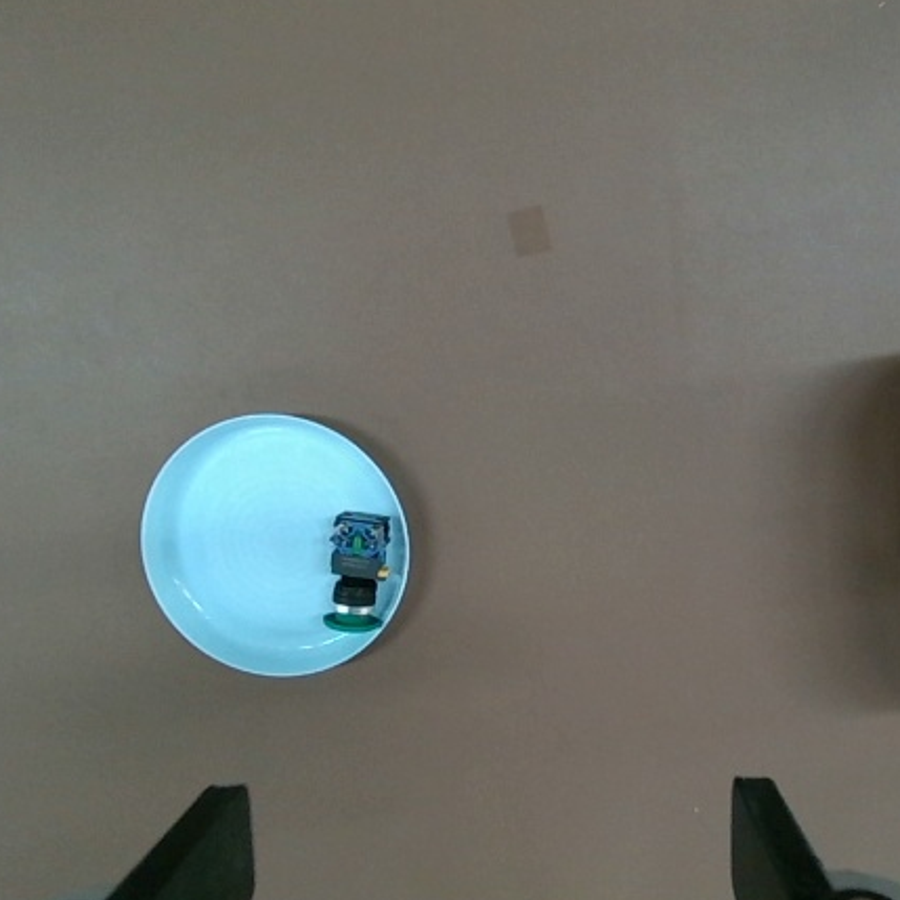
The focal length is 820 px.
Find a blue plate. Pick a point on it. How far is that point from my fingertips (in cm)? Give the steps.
Where the fingertips would meet: pixel (496, 794), depth ≈ 16.4 cm
Blue plate: pixel (244, 504), depth ≈ 56.7 cm
Ahead = object depth - fingertip depth = 56.7 - 16.4 = 40.3 cm
Right of the fingertips ≈ -20.2 cm
Down from the fingertips ≈ -5.0 cm
Total distance = √(ahead² + right² + down²) = √(40.3² + (-20.2)² + (-5.0)²) = 45.4 cm
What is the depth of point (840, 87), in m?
0.522
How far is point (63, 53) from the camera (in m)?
0.525
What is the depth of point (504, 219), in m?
0.537
